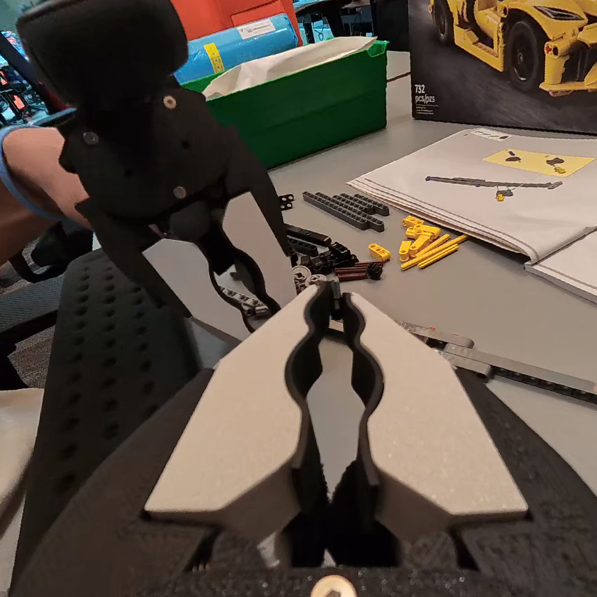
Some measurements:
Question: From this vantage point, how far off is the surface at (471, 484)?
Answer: I'd estimate 6.2 cm.

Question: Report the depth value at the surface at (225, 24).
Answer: It's 128.4 cm away.

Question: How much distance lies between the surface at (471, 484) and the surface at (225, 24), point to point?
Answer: ~150.5 cm

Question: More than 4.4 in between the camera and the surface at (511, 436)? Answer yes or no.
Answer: no

